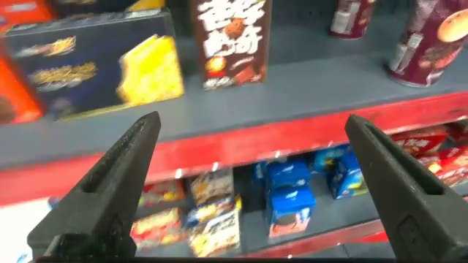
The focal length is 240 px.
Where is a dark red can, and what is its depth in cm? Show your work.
Pixel: (353, 14)
Opposite edges: (335, 13), (369, 22)
Apparent size = √((369 - 335)² + (22 - 13)²) = 35 px
Actual size ≈ 6.4 cm
Distance = focal length × actual size / apparent size = 240 × 6.4 / 35 = 43.9 cm
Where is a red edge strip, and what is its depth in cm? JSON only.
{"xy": [251, 145], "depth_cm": 29.4}
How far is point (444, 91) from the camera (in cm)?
34.1
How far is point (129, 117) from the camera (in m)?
0.304
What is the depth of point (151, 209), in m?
0.589
